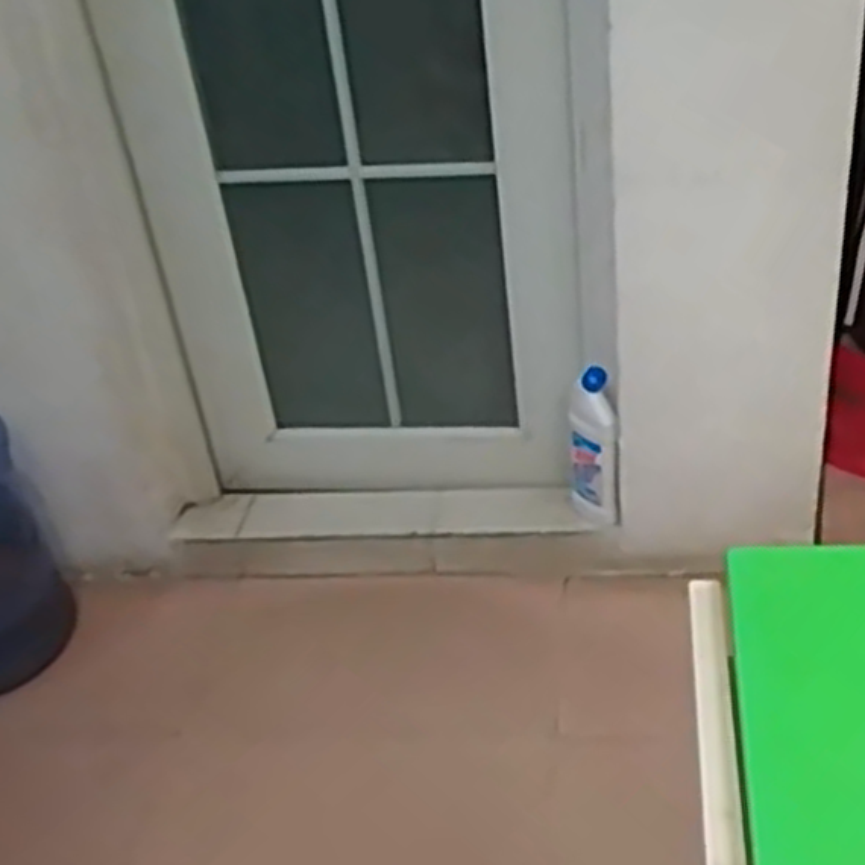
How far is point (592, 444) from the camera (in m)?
1.587
